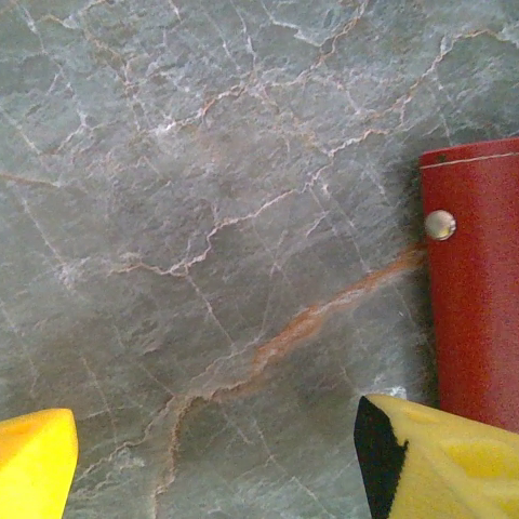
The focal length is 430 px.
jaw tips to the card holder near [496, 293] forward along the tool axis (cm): 1
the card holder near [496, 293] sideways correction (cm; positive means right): 6
